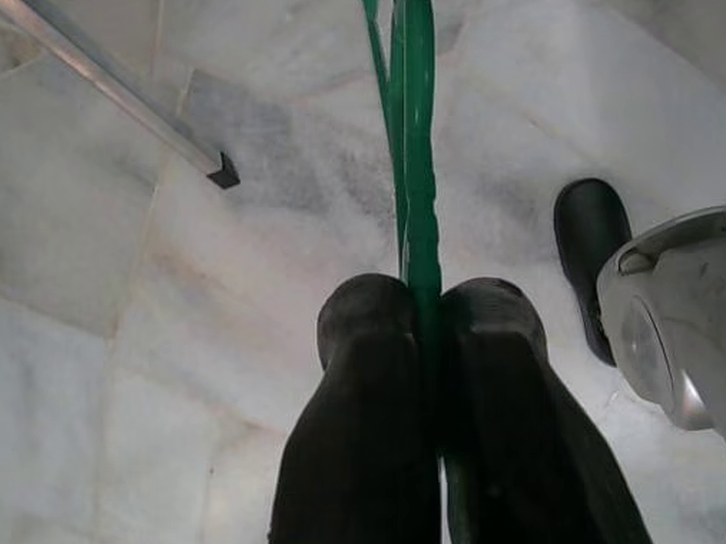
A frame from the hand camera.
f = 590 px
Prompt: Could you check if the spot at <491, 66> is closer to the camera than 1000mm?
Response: Yep.

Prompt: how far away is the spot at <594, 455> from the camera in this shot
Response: I'd say 63mm.

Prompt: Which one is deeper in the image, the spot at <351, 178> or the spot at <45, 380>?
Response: The spot at <45, 380> lies farther out.

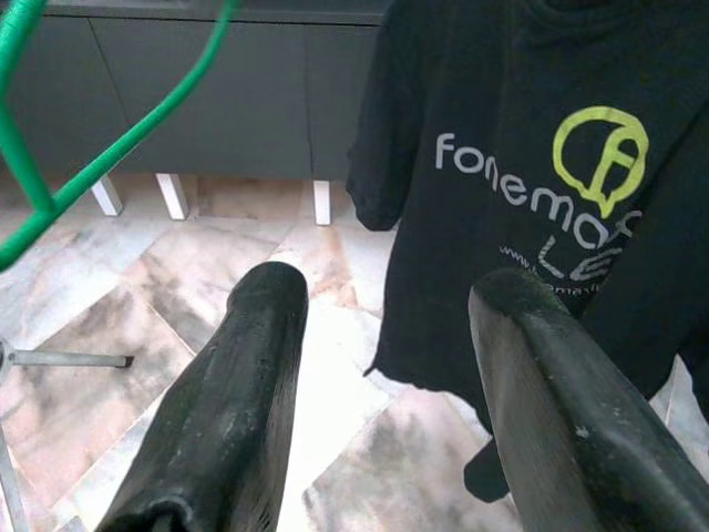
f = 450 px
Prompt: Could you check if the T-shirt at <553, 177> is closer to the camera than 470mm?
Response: Yep.

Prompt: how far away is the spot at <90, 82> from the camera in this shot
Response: I'd say 899mm.

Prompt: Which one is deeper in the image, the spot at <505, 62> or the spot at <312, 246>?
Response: The spot at <312, 246> lies farther out.

